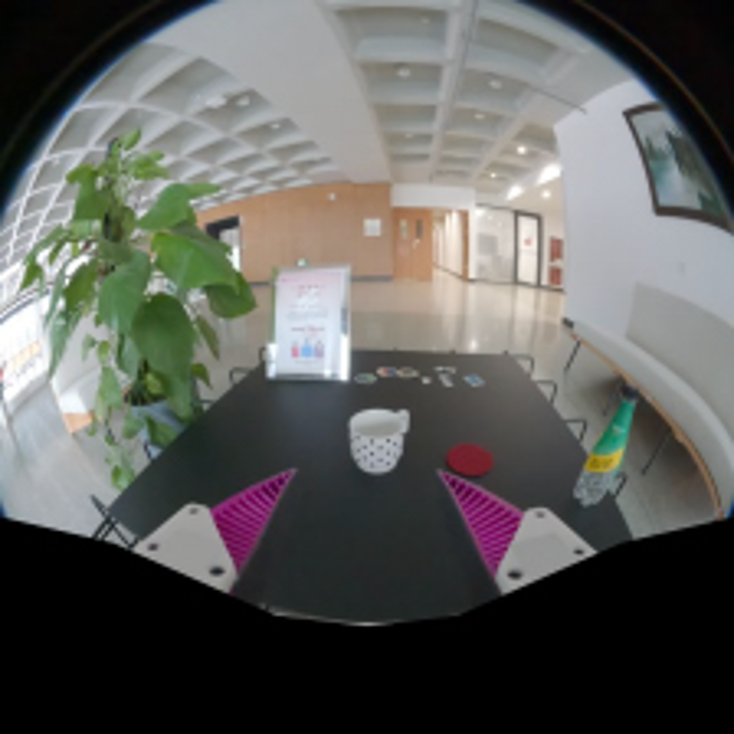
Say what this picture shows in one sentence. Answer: A gripper with magenta fingers faces a spotted white cup, a dark red disc, a green-labelled bottle and a framed sign on a black table, with a leafy plant beside it in a bright indoor hall.
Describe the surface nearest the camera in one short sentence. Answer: It is a smooth black tabletop.
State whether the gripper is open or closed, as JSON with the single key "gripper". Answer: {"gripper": "open"}
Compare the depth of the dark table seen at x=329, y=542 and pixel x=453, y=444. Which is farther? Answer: Pixel x=453, y=444
